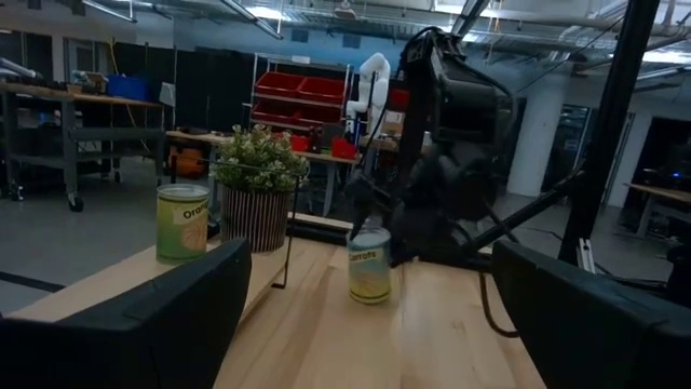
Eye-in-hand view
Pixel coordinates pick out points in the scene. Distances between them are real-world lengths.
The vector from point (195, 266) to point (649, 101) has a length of 6.9 m.
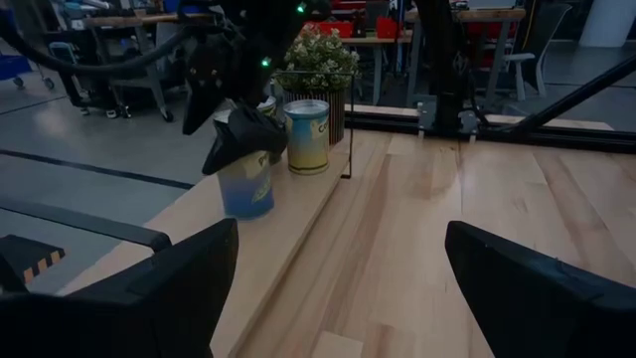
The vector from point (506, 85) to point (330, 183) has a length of 3.1 m.
